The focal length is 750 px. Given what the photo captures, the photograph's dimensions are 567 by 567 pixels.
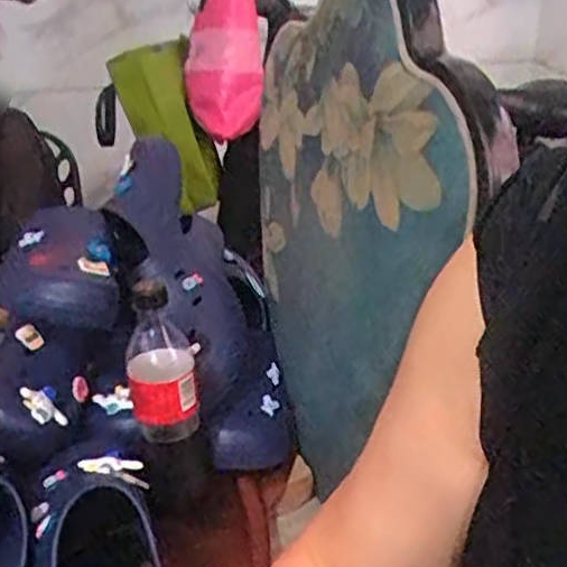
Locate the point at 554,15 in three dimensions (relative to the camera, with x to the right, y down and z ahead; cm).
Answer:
(62.4, -61.7, 178.0)

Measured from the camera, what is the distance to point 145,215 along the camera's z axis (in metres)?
0.900

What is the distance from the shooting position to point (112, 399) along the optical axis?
2.692 ft

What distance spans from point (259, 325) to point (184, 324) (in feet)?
0.377

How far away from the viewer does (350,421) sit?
87.1cm

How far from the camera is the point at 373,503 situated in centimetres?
37.2

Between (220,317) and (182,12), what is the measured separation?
112.1cm

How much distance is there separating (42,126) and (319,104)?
30.77 inches

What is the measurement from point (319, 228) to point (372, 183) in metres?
0.126

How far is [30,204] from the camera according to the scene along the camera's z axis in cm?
148.3

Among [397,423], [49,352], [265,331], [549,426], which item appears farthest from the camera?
[265,331]

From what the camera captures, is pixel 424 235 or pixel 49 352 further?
pixel 49 352

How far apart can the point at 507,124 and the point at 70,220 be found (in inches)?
19.10

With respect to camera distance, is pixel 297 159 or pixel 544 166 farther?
pixel 297 159

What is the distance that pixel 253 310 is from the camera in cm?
91.7

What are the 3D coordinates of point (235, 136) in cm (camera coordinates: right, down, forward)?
(-7.5, -23.0, 120.0)

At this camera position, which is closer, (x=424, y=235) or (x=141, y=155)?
(x=424, y=235)

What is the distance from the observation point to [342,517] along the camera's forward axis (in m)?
0.407

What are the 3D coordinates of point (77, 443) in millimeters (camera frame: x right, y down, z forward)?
(-212, 164, 769)

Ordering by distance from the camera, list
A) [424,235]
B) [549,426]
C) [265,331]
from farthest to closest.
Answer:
[265,331], [424,235], [549,426]

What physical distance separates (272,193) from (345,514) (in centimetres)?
53.0

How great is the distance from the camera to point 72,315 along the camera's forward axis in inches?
30.29

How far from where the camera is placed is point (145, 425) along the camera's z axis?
0.690 metres
